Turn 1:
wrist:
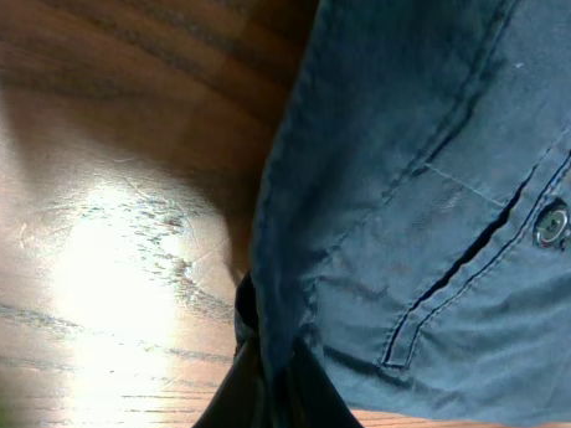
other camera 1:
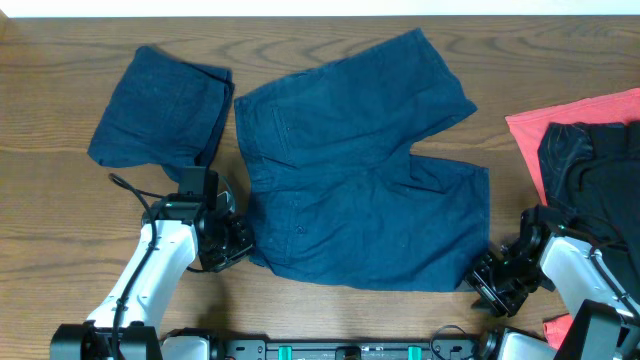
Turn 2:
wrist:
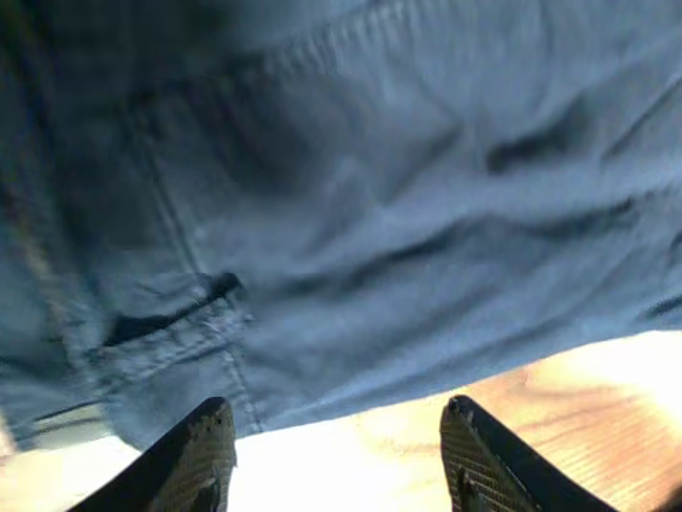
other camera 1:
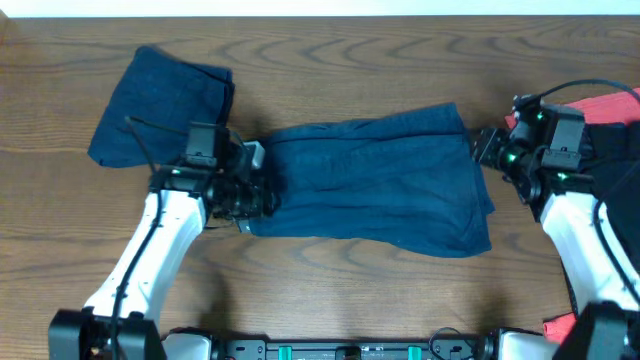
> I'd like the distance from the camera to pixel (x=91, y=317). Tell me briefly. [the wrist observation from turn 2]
Depth: 15.4 cm.
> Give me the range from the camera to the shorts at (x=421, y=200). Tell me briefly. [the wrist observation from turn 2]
The depth is 19.6 cm.
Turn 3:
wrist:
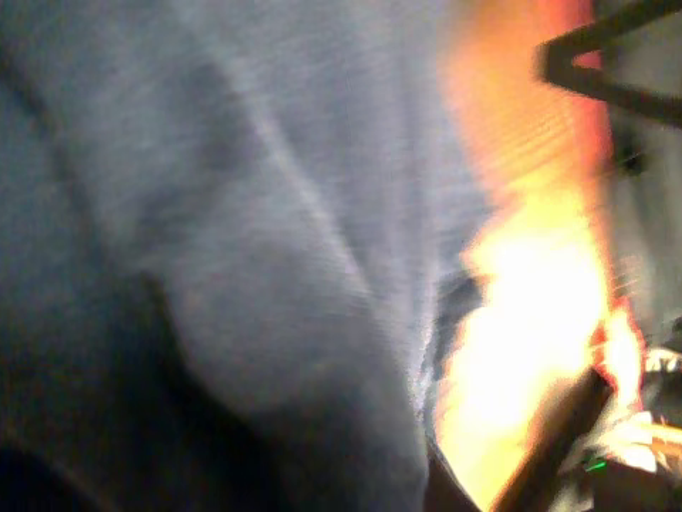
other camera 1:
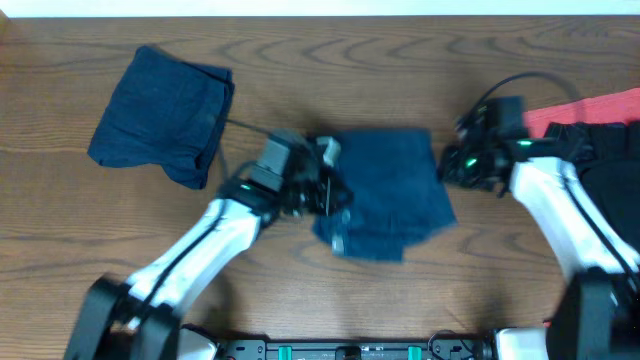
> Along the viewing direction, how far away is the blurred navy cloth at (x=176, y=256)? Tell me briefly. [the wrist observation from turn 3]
Depth: 17.7 cm.
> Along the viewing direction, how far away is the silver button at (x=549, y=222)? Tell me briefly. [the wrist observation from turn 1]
About 15.3 cm.
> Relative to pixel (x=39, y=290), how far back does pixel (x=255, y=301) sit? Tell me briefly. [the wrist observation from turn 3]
The gap is 4.7 cm.
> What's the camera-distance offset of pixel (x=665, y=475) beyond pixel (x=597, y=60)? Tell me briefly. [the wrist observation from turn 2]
I'd say 12.3 cm.
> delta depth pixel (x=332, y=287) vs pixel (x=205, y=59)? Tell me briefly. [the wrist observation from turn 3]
It's 2.9 cm deeper.
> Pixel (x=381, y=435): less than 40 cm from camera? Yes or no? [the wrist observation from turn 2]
Yes
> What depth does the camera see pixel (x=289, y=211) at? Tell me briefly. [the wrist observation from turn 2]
I'd say 17.5 cm.
